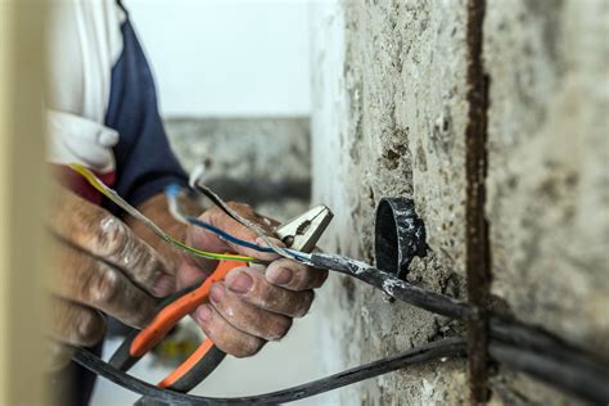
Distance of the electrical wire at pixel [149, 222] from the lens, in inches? 25 in, roughly.
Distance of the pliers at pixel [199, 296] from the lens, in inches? 30 in, roughly.
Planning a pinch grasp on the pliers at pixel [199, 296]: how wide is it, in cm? About 6 cm across.
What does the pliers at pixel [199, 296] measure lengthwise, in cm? around 19 cm
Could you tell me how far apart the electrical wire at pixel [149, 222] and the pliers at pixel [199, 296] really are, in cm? Somewhere around 13 cm.
